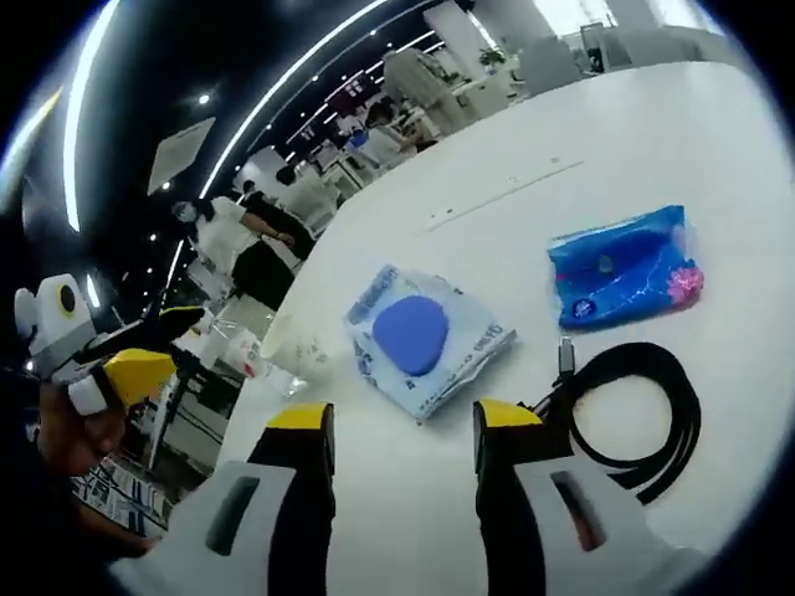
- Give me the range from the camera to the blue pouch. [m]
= 0.145
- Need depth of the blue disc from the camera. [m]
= 0.246
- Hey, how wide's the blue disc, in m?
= 0.072
